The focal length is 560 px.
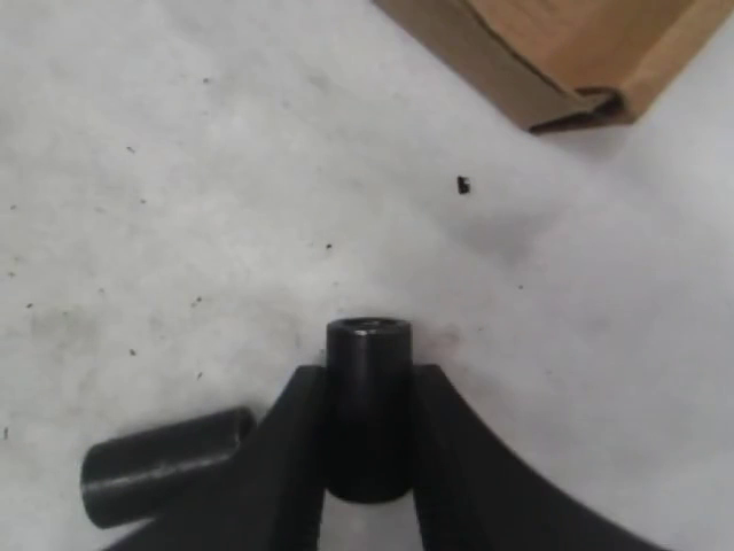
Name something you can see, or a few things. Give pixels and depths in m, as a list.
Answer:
- black sleeve (368,403): 0.105 m

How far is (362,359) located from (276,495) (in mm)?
37

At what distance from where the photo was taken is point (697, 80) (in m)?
0.13

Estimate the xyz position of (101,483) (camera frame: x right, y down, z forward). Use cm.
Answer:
(-5.5, 4.8, 11.8)

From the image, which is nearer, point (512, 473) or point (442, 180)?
point (512, 473)

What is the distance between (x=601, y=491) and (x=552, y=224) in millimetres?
67

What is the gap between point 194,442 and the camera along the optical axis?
0.12 meters

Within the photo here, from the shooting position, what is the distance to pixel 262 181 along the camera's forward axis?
129 mm

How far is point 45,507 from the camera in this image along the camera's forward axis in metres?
0.13

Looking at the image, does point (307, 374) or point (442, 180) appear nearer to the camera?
point (307, 374)

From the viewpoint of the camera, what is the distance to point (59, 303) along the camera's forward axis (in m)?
0.13

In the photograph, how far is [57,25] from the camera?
124 millimetres

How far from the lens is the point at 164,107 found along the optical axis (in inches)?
4.98

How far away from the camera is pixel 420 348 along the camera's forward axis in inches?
5.28

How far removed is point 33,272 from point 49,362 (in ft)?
0.07

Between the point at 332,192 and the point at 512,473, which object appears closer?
the point at 512,473

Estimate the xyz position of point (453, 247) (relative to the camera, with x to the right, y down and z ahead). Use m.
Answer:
(0.020, -0.001, 0.132)

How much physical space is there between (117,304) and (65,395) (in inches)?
0.96
